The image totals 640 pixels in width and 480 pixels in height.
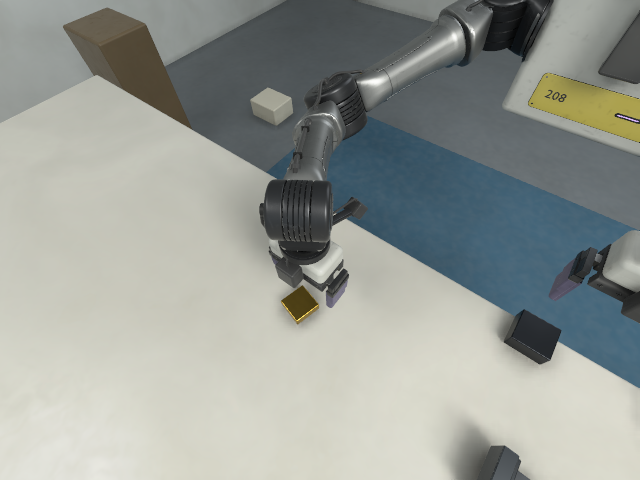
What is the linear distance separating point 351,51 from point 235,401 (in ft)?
9.29

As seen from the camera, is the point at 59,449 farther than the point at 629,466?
Yes

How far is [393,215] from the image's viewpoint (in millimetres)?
1674

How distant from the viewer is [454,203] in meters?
1.70

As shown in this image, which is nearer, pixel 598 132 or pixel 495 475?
pixel 495 475

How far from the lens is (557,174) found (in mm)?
1801

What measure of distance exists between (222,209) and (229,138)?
1539mm

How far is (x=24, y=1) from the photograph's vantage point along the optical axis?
181.0 cm

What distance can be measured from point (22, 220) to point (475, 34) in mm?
1017

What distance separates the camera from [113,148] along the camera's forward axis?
84.0 centimetres

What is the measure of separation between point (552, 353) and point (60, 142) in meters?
1.21

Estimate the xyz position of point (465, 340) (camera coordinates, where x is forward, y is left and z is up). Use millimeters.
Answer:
(534, -244, -169)

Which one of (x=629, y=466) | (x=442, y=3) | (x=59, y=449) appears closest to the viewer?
(x=629, y=466)

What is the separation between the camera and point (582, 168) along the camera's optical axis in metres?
1.82

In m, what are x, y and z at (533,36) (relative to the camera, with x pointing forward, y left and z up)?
(0.565, -0.379, 0.361)

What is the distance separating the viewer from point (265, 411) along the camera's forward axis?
0.49 meters

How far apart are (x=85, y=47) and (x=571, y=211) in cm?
248.6

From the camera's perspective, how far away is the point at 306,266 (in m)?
0.42

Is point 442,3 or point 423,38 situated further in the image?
point 442,3

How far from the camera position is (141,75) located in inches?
60.29

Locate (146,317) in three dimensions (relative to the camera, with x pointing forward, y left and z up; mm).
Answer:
(577, 315, -141)

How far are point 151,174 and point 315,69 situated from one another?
2122mm

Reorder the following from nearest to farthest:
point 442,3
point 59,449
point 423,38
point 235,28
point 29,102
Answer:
point 59,449 < point 423,38 < point 29,102 < point 442,3 < point 235,28
